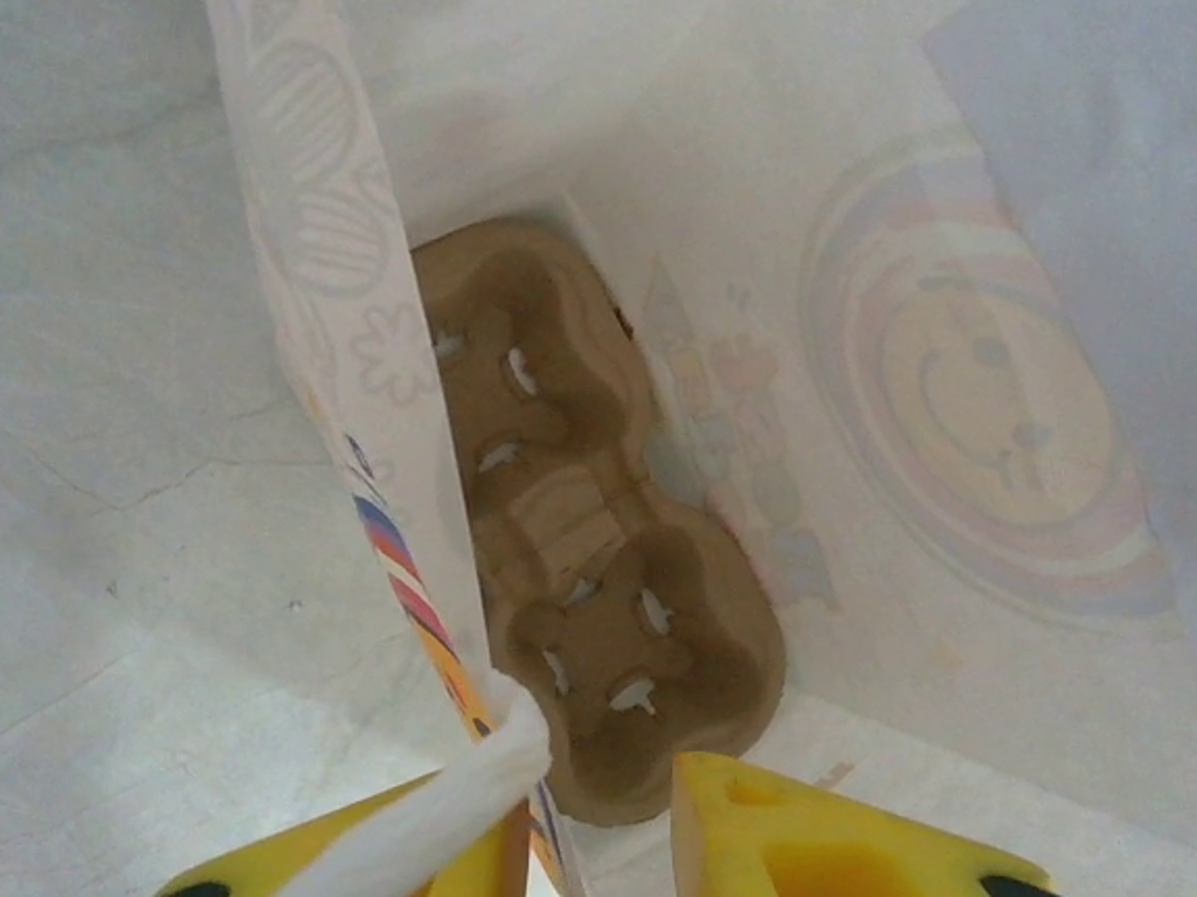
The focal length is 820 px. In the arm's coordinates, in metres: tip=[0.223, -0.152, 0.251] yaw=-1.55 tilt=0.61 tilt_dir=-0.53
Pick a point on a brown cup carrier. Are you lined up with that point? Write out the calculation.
Brown cup carrier: at (631, 619)
Where the gripper would land if lowered straight down: (382, 614)
Error right in the picture ≈ 0.096 m
Error up in the picture ≈ -0.004 m
Picture right, in the arm's axes = (cos(yaw), sin(yaw)) = (cos(-1.55), sin(-1.55)) = (0.021, -1.000)
Picture up, in the arm's axes = (-sin(yaw), cos(yaw)) = (1.000, 0.021)
Move = error right × picture right + error up × picture up = 0.096 × (0.021, -1.000) + (-0.004) × (1.000, 0.021) = (-0.002, -0.096) m
Target = tip + move = (0.223, -0.152) + (-0.002, -0.096) = (0.221, -0.248) m
Length of the move = √((-0.002)² + (-0.096)²) = 0.096 m
Lined up (within 0.02 m)? 0.096 ≥ 0.02, so no
